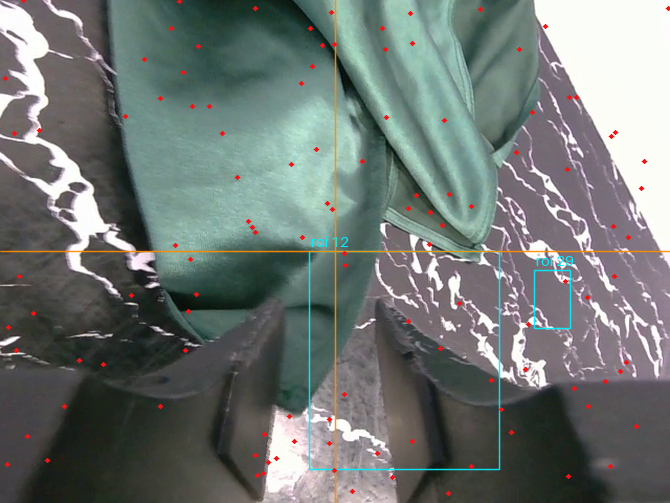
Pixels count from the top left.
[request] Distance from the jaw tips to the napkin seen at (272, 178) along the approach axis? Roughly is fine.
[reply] 0.05 m
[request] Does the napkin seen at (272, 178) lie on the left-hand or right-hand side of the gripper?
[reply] Left
